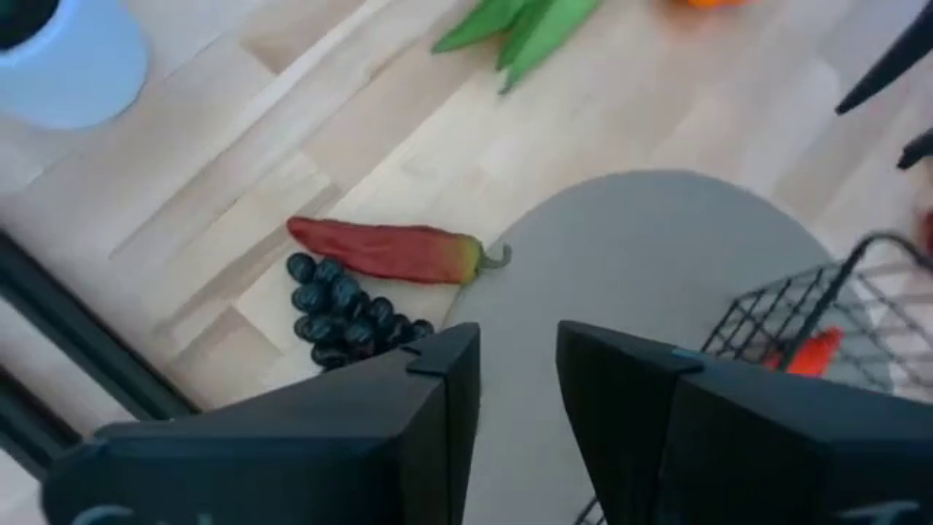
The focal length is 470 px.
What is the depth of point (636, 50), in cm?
38.4
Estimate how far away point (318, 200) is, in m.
0.323
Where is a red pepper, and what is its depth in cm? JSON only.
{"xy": [419, 254], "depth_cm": 30.3}
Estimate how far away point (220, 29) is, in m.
0.326
